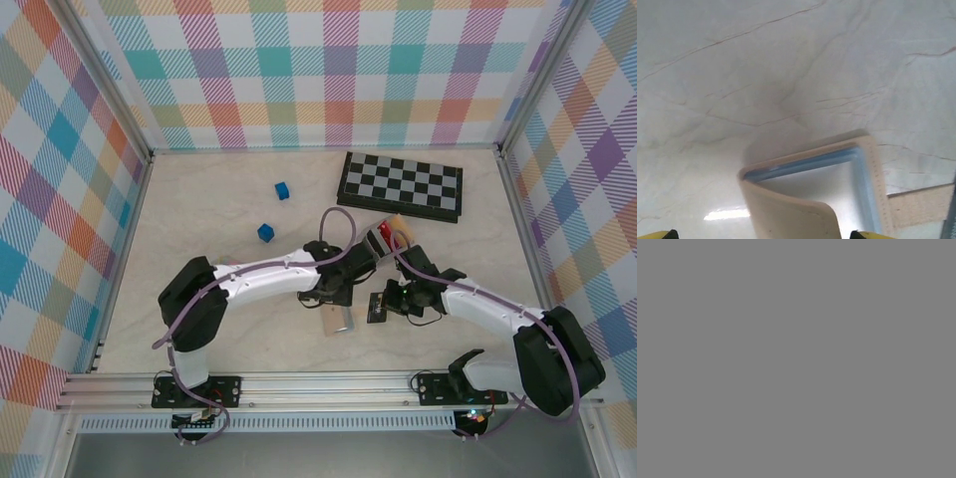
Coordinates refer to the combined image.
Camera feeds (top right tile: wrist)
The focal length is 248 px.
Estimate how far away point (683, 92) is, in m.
0.14
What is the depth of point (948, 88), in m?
0.13
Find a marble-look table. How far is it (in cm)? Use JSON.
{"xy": [659, 94], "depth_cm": 14.3}
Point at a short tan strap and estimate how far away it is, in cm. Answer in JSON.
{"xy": [920, 207], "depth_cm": 14.9}
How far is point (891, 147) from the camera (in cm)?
14.2
